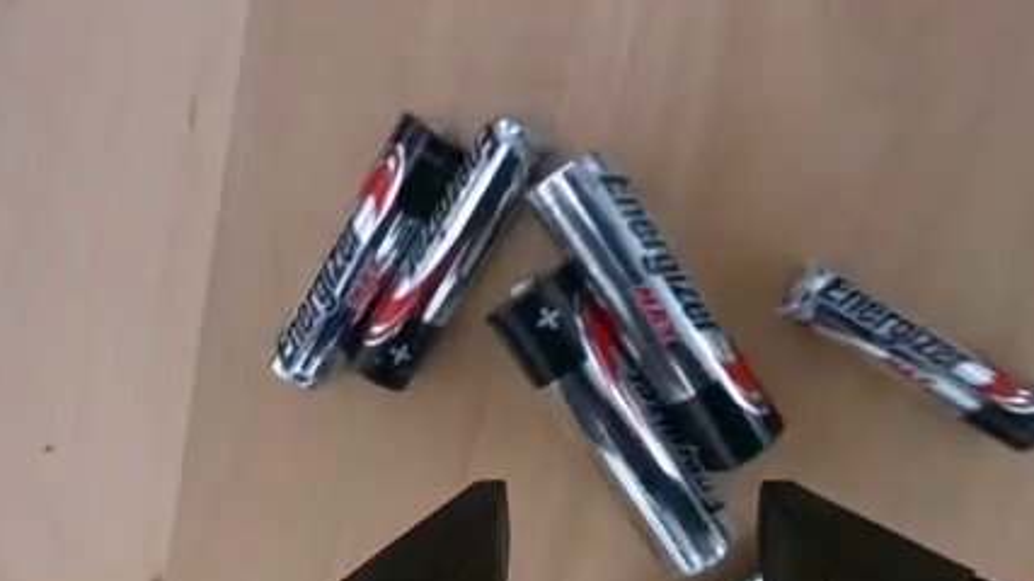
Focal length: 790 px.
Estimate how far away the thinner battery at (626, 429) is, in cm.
11.6
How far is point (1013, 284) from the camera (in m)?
0.115
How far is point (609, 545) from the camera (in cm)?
12.8
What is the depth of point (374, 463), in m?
0.127
